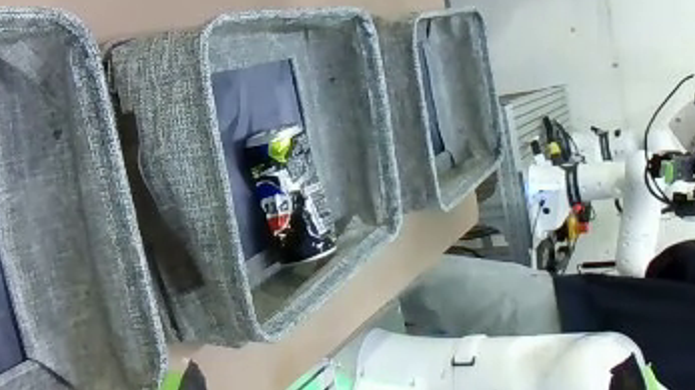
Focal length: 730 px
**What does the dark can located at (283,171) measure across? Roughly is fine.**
Approximately 53 millimeters

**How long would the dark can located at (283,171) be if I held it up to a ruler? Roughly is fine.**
Approximately 109 millimeters

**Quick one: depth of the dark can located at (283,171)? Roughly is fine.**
Approximately 590 millimeters

